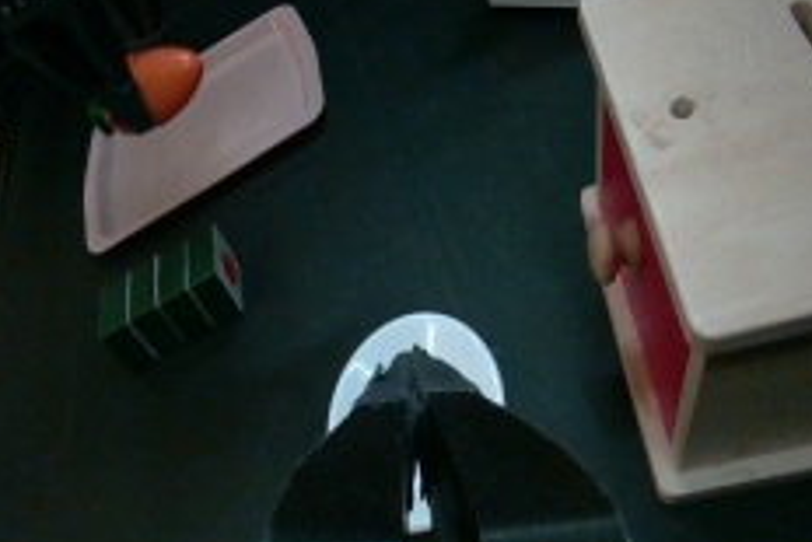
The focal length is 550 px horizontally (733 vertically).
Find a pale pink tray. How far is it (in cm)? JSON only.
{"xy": [260, 85], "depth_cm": 44.9}
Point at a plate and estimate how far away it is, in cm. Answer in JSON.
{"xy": [446, 337], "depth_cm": 29.5}
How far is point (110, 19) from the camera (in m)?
0.25
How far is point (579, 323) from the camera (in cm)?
28.3
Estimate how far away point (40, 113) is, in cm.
56.1
